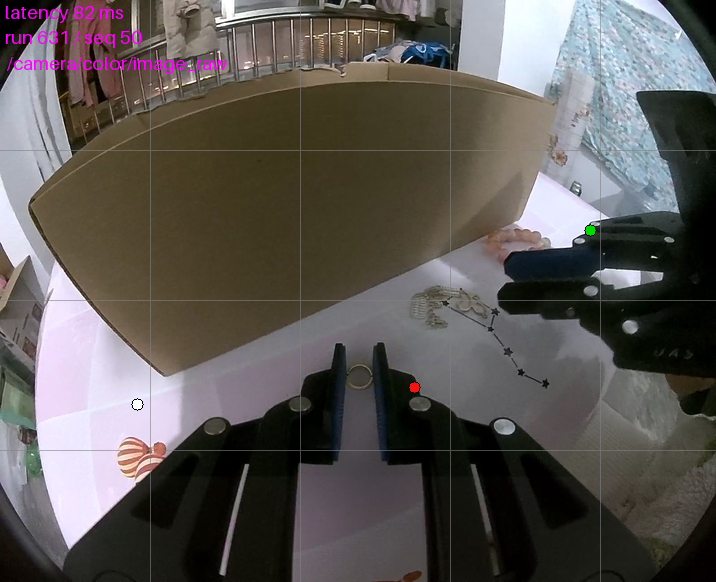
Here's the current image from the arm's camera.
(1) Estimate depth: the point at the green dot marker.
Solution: approximately 12 cm
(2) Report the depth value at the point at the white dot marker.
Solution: approximately 10 cm
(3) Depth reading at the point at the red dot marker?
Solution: approximately 9 cm
